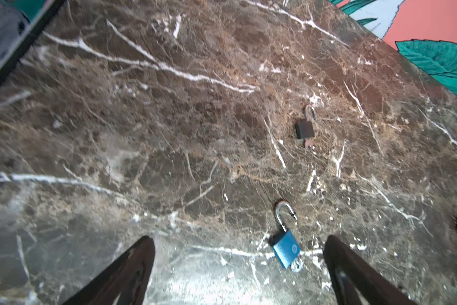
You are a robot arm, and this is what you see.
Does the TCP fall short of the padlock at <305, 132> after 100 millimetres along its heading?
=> yep
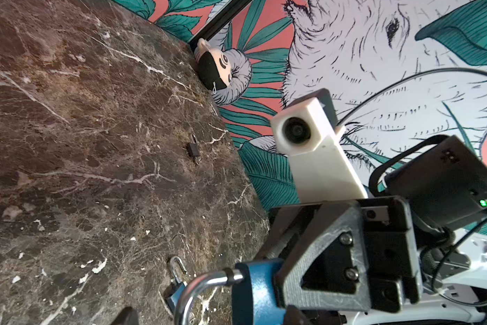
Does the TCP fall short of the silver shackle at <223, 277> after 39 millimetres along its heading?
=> nope
